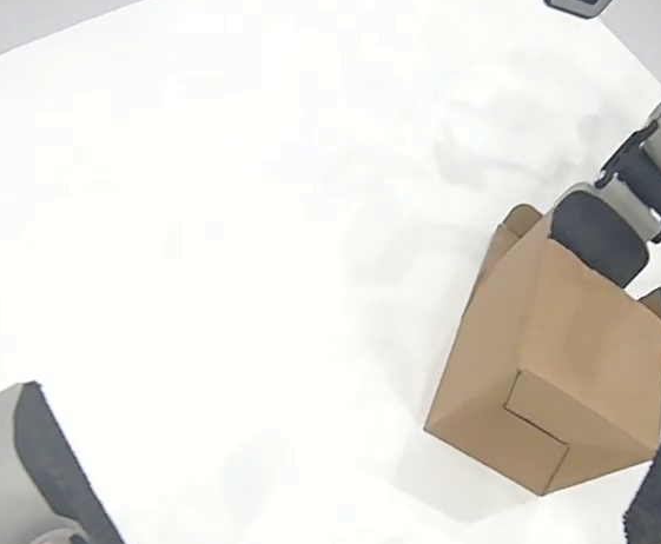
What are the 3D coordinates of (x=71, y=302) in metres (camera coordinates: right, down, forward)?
(-0.111, 0.013, 0.253)

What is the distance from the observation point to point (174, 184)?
30.8 cm

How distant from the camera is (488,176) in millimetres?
411

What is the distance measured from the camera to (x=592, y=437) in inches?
9.31

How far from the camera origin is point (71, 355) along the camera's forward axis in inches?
9.43

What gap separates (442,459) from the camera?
10.86 inches

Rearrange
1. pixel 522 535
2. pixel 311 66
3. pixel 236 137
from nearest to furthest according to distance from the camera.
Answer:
pixel 522 535, pixel 236 137, pixel 311 66

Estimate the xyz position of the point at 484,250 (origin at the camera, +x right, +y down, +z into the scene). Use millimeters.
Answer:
(100, -14, 370)

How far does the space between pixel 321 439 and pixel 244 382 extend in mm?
45

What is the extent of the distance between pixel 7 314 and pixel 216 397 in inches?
3.53

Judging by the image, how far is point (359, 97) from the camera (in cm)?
40.1

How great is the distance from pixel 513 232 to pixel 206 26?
0.223m

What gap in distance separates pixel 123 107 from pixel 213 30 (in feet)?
0.299

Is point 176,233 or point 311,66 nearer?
point 176,233

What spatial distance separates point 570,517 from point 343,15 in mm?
369

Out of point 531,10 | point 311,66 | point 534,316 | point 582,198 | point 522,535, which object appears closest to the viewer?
point 534,316

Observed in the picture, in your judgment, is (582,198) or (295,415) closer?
(295,415)

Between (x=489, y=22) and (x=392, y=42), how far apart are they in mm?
124

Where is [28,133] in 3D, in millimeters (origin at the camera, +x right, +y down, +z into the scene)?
(-141, -64, 292)

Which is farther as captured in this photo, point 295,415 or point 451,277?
point 451,277

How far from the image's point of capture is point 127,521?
0.209 metres

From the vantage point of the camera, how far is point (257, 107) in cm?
35.8

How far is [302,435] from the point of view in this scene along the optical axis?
10.07 inches
